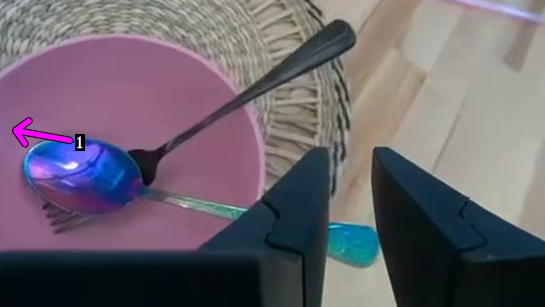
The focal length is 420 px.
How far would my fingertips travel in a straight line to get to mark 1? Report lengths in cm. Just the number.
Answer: 21.0
